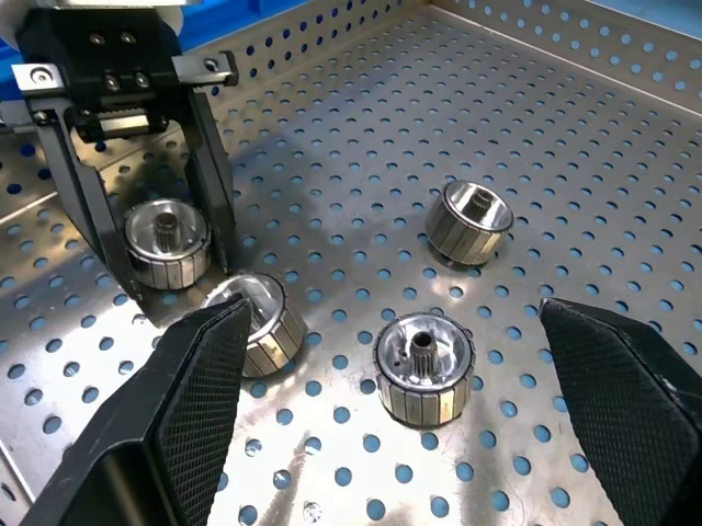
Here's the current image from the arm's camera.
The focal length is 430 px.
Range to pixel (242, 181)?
9.2 inches
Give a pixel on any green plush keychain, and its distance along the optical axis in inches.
no green plush keychain in view
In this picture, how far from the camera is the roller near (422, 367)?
6.0 inches
